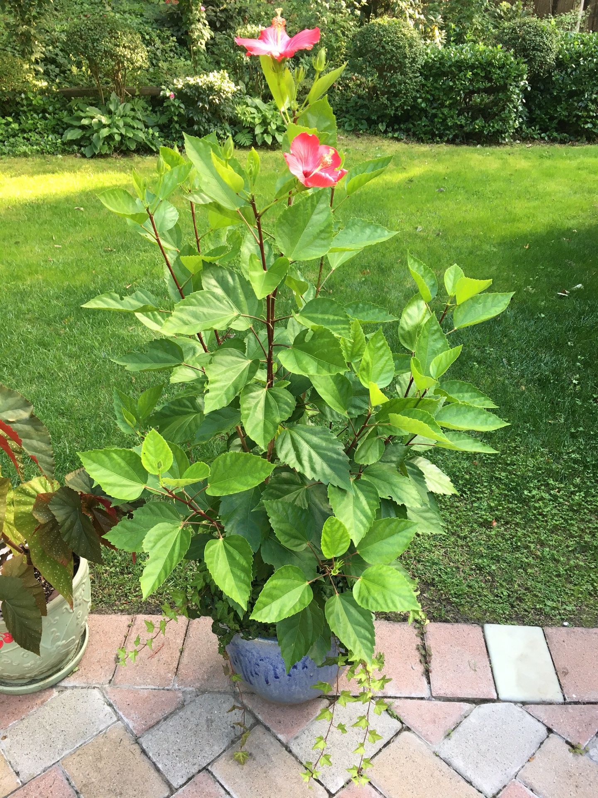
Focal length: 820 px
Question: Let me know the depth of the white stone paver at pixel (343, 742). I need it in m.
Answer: 1.871 m

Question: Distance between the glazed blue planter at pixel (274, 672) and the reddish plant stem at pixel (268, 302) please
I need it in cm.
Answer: 85.7 cm

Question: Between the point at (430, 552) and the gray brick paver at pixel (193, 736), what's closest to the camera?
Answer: The gray brick paver at pixel (193, 736)

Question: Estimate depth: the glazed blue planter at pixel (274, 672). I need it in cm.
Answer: 180.3 cm

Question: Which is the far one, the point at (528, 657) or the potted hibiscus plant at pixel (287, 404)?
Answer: The point at (528, 657)

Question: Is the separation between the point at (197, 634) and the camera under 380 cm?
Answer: Yes

